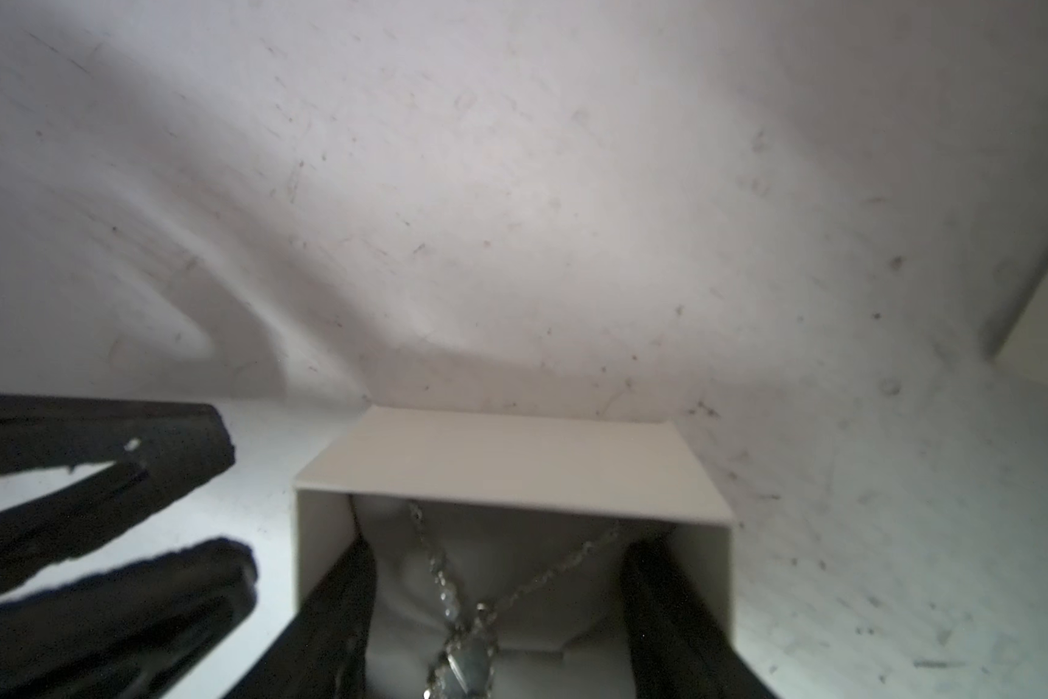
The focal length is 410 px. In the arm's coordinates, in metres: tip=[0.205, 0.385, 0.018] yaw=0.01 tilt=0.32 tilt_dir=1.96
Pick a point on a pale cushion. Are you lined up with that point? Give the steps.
Pale cushion: at (556, 626)
Where the gripper would land: (502, 562)
Gap right in the picture ≈ 0.013 m
Gap up in the picture ≈ -0.011 m
Picture right, in the arm's axes = (cos(yaw), sin(yaw)) = (cos(0.01), sin(0.01)) = (1.000, 0.010)
Picture up, in the arm's axes = (-sin(yaw), cos(yaw)) = (-0.010, 1.000)
Move = gap right * picture right + gap up * picture up = 0.013 * (1.000, 0.010) + (-0.011) * (-0.010, 1.000) = (0.013, -0.011) m
New position = tip + move = (0.205, 0.385) + (0.013, -0.011) = (0.218, 0.374) m
Length of the move = sqrt(0.013^2 + (-0.011)^2) = 0.017 m
Lined up (within 0.02 m)? 0.017 < 0.02, so yes
